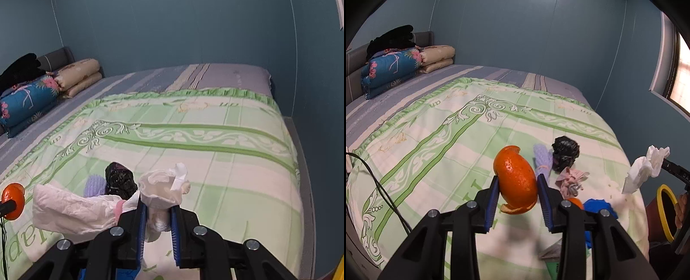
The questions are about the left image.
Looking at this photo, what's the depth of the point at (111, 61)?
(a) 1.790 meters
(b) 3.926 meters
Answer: (a)
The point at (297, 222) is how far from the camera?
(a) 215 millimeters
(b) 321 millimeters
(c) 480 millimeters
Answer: (a)
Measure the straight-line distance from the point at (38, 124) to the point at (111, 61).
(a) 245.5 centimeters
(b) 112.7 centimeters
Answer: (b)
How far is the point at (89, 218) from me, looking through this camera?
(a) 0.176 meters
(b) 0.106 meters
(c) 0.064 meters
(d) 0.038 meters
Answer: (b)
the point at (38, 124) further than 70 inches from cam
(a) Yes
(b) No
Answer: (b)
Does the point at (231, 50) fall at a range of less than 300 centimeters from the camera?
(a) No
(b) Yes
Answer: (b)
